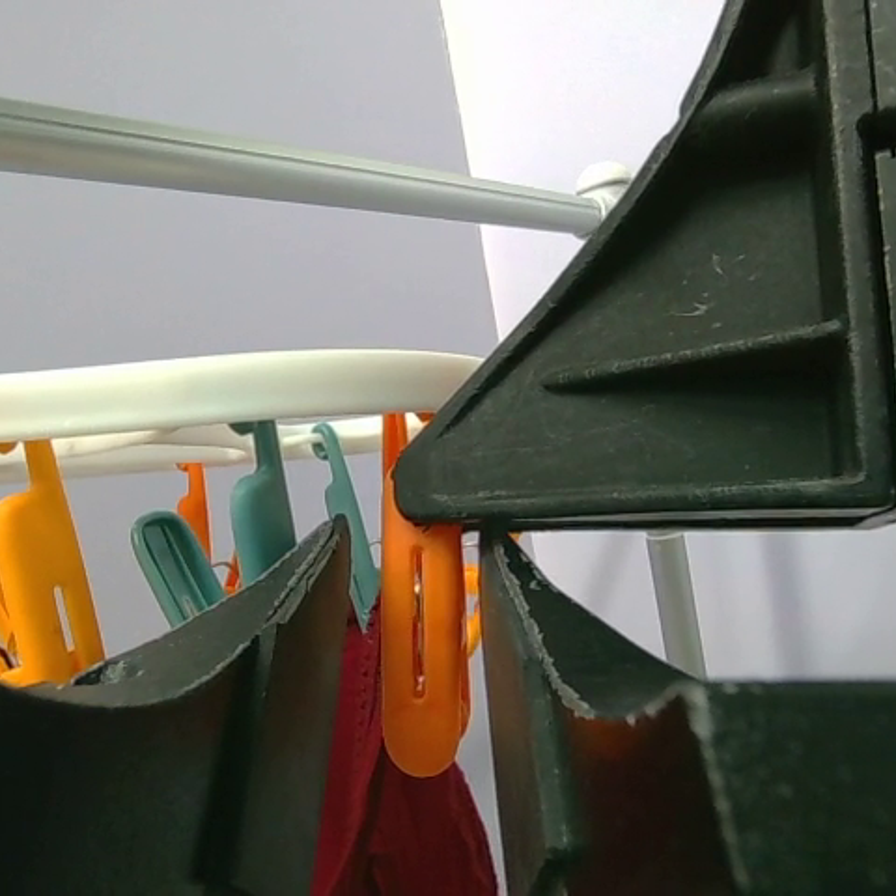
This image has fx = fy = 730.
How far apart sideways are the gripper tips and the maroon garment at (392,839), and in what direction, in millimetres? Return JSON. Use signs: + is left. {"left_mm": 4}
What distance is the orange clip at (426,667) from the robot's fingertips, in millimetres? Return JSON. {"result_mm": 28}
